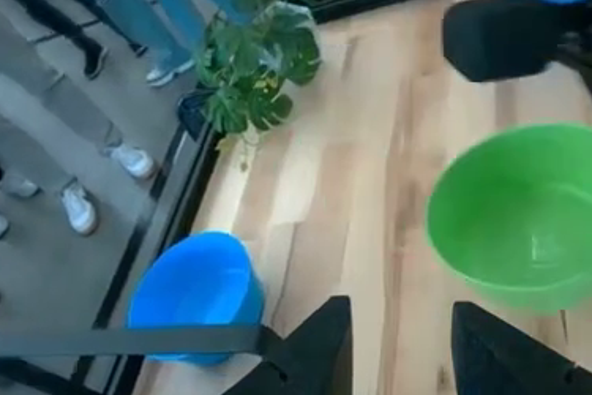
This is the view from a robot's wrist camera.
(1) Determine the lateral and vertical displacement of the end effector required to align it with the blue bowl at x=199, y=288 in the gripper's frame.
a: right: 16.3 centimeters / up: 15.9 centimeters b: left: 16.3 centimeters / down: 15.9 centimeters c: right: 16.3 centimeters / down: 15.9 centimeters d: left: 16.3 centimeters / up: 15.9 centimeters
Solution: b
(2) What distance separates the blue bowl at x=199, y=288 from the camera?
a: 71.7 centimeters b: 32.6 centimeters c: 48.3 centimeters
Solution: c
